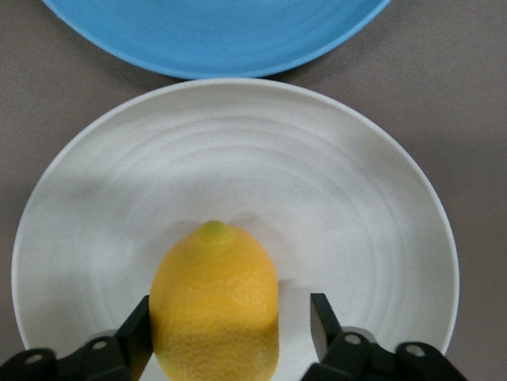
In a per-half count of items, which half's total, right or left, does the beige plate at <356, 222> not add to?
left

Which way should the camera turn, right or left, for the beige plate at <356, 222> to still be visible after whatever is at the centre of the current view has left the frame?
right

